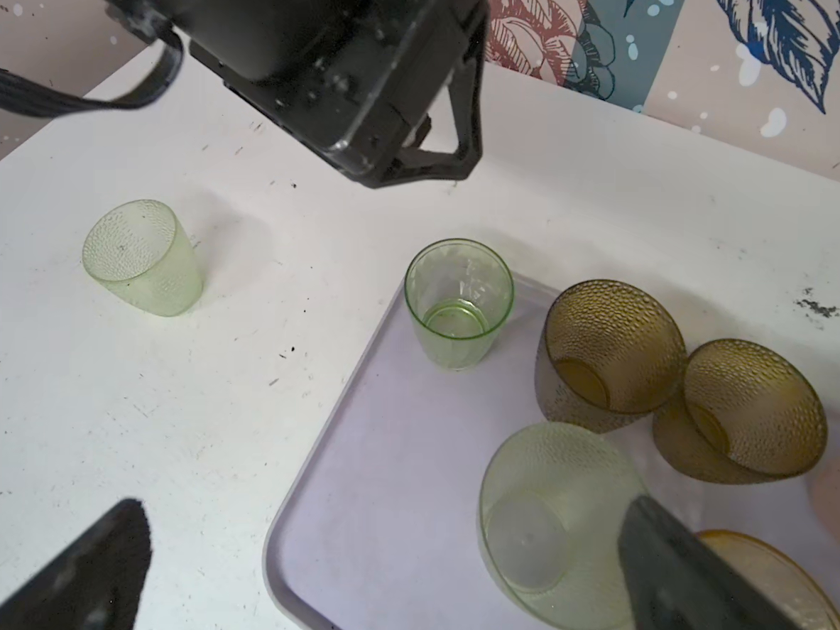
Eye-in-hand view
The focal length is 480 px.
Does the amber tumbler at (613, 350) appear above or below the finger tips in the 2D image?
Above.
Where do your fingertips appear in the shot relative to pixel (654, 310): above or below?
Below.
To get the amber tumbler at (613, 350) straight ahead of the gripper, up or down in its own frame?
Down.
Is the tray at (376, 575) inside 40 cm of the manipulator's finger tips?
Yes.
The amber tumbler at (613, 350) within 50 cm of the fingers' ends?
Yes.
